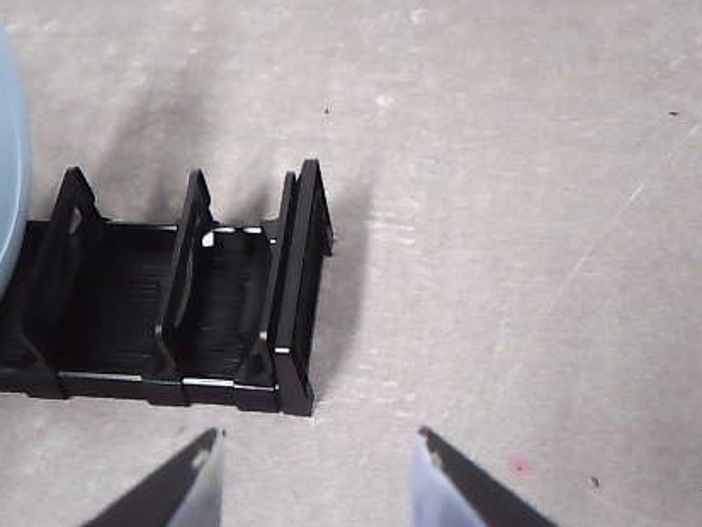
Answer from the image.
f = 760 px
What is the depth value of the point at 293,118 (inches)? 21.1 inches
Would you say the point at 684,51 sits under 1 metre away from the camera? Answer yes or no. yes
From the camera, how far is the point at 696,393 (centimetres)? 40.6 centimetres
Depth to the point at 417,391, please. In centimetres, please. 42.0 centimetres
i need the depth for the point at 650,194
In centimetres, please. 47.5 centimetres
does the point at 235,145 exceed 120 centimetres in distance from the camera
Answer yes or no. no
